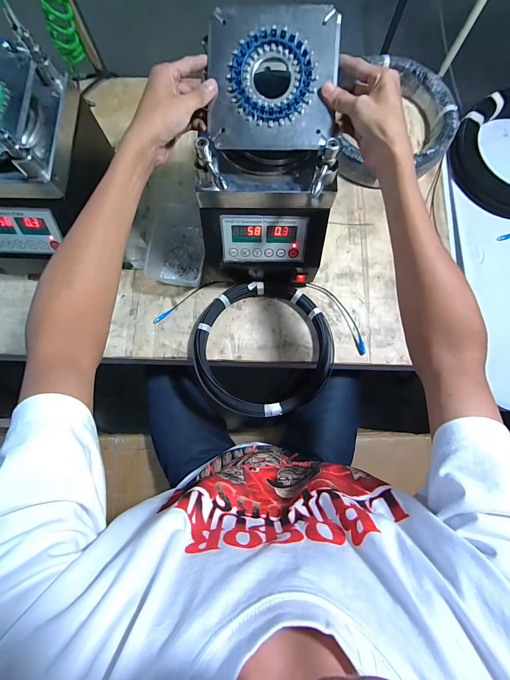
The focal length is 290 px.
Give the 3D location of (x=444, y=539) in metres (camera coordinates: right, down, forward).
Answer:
(0.140, 0.148, 0.216)

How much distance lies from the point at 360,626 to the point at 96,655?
0.481ft

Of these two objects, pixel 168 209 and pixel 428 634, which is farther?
pixel 168 209

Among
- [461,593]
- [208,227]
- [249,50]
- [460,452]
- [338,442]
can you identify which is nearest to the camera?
[461,593]

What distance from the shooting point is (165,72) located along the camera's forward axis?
0.351m

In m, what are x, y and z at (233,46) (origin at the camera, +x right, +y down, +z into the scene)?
(-0.029, -0.384, 0.380)

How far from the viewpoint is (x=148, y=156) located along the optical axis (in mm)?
353

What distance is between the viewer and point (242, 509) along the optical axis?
314 millimetres

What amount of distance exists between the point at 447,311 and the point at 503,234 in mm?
575

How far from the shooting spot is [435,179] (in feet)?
2.276

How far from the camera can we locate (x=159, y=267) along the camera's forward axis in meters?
0.669

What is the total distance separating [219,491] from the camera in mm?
316

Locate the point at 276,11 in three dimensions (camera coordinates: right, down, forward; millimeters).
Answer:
(29, -428, 378)

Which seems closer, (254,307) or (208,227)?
(208,227)

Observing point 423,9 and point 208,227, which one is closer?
point 208,227

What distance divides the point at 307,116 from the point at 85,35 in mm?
732

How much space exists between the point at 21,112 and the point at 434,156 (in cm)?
77.9

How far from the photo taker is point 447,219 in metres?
0.689

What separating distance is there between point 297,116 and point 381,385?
1059 millimetres

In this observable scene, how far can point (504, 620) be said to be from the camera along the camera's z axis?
16.9cm

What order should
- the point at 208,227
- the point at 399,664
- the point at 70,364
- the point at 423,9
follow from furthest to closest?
the point at 423,9 → the point at 208,227 → the point at 70,364 → the point at 399,664

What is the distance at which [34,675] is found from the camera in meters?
0.142

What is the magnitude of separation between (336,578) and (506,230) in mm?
851
